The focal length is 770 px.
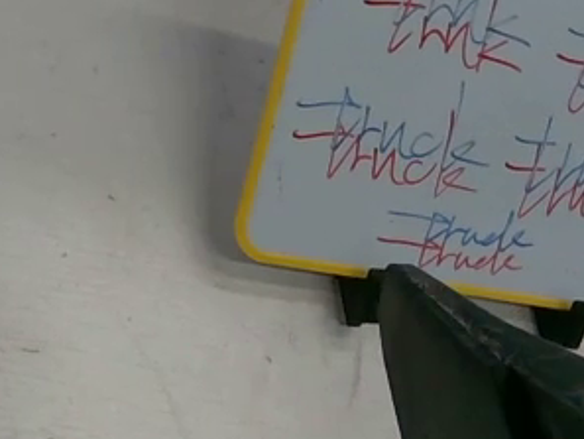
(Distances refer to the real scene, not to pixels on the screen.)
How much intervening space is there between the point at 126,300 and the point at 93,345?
1.19 inches

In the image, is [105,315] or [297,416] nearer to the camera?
[105,315]

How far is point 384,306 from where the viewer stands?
0.498ft

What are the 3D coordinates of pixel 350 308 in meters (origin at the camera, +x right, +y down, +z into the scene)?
(0.032, 0.049, 0.440)

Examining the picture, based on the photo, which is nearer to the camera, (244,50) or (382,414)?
(382,414)

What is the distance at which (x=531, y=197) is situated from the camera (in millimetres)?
471

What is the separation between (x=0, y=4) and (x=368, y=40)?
0.693 feet

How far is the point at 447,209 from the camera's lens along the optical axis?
0.451 meters

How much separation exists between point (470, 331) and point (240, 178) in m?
0.357

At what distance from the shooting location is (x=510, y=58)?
438 mm

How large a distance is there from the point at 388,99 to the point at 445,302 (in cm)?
30.5

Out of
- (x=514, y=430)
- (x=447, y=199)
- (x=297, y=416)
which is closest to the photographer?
(x=514, y=430)

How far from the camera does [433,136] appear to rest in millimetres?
434

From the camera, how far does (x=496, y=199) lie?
46.2 cm

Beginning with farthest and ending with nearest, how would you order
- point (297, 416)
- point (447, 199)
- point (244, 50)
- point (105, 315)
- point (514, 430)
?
point (244, 50)
point (447, 199)
point (297, 416)
point (105, 315)
point (514, 430)

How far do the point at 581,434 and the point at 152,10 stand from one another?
44.2cm

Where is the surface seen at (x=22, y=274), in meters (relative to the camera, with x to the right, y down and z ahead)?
(-0.136, 0.028, 0.377)

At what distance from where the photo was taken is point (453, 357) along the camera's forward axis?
0.112 m

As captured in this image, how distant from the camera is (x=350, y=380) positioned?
44.3cm

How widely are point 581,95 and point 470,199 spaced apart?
88mm

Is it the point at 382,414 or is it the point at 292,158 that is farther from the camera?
the point at 382,414

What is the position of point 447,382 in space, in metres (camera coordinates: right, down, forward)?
(0.022, 0.023, 0.114)

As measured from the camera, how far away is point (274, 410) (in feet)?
1.362
